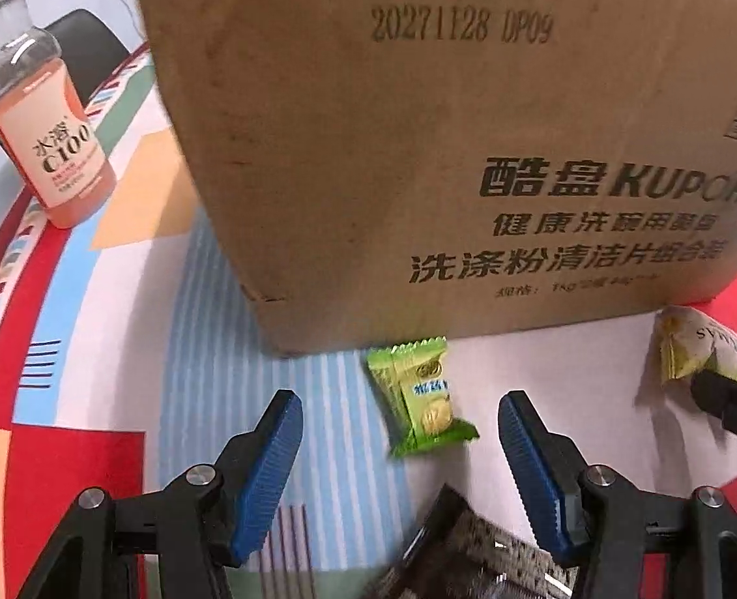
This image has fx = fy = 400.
Which one is closer up, the surface at 351,347 or the surface at 317,254?
Answer:
surface at 317,254
how far away is the surface at 169,371 from the camera in this shot
[inches] Leave out the unit.
Answer:
6.4
Tell me if the surface at 493,210 is nearer to the camera than 2in.
Answer:
No
What's the z-distance of the surface at 83,212 from the camera? [inches] Leave out the unit.
Answer:
8.8
Say the depth of the surface at 441,342. [inches] Leave out the unit.
Answer:
6.1
What's the camera depth reading for the surface at 104,30? [inches] Leave out the unit.
Answer:
22.1
